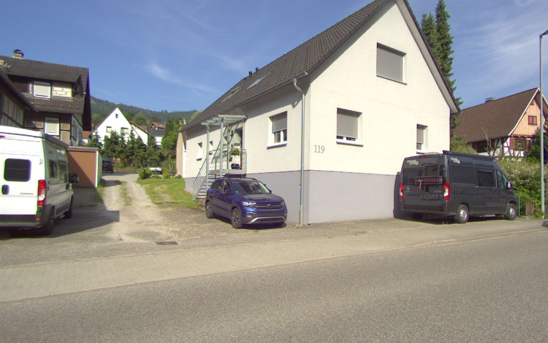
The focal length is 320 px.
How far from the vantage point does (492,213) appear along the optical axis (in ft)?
49.2

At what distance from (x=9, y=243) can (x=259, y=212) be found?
19.9ft

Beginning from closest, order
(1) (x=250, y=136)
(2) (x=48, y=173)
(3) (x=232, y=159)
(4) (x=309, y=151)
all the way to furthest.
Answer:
(2) (x=48, y=173) < (4) (x=309, y=151) < (1) (x=250, y=136) < (3) (x=232, y=159)

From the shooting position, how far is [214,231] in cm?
946

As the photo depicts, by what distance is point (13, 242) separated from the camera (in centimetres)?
713

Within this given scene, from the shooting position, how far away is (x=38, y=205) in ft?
25.3

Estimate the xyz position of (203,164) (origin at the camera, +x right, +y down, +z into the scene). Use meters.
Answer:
(-3.54, -0.32, 16.04)

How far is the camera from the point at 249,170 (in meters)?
14.5

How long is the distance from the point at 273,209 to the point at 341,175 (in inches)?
128

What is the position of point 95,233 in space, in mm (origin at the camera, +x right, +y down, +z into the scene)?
(-4939, 1637, 8734)

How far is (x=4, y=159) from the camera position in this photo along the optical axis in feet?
24.5

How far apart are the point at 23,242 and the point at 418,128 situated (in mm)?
15111

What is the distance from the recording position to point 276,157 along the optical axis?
12776mm

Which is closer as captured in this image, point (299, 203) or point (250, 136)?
point (299, 203)

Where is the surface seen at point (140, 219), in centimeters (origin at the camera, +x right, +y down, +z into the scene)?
(-484, 168, 1148)

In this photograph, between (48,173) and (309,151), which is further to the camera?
(309,151)

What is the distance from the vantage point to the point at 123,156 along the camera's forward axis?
172 ft

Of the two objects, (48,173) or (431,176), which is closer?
(48,173)

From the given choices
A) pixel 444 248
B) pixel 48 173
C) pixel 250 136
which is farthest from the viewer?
pixel 250 136

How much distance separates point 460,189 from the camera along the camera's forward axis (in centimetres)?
1205

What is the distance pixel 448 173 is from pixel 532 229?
303 cm

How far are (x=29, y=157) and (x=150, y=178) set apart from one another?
20.0m

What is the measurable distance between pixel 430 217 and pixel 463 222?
5.11ft
